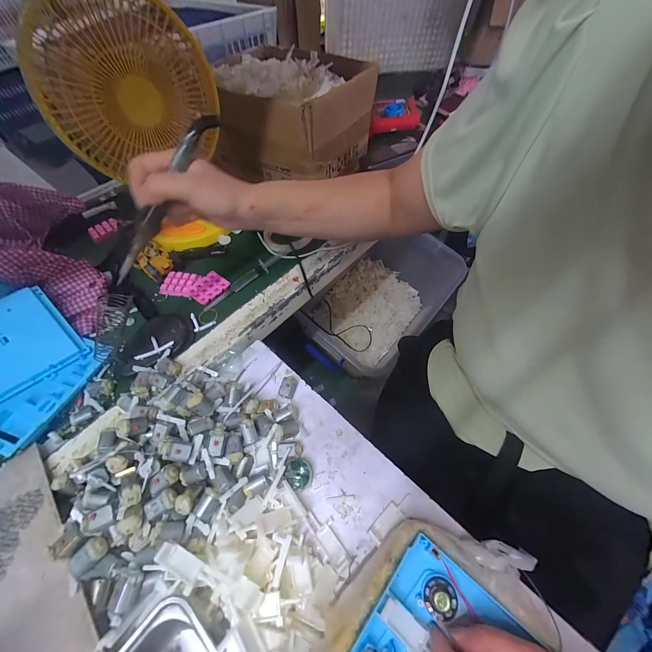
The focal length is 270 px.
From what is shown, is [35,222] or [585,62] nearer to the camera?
[585,62]

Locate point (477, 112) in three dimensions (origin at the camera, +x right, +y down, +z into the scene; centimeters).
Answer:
(12.2, -17.1, 22.0)

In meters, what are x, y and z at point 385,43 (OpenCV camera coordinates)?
(0.207, -0.986, 0.960)

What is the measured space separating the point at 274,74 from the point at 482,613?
82.0 cm

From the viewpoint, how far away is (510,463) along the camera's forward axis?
1.130ft

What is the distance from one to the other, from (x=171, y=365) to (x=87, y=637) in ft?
0.817

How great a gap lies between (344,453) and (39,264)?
1.906ft

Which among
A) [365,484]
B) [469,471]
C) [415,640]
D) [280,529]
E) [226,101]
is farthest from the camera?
[226,101]

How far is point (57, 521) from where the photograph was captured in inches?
11.02

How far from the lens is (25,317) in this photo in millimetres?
393

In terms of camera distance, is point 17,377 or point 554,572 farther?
point 17,377

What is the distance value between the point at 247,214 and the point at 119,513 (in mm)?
325

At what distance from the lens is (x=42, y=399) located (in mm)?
362

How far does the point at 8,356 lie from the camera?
1.240 feet

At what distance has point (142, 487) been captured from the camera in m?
0.270

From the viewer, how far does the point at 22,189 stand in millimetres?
523

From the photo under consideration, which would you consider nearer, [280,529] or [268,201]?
[280,529]

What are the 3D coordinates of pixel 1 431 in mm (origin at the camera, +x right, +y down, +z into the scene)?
(-415, 135, 351)

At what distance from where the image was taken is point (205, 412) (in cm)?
33.3

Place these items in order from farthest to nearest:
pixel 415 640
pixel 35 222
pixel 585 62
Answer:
pixel 35 222 → pixel 415 640 → pixel 585 62

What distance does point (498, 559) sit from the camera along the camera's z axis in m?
0.253

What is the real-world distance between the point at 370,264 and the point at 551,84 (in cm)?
92.7

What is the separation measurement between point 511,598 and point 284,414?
267 millimetres
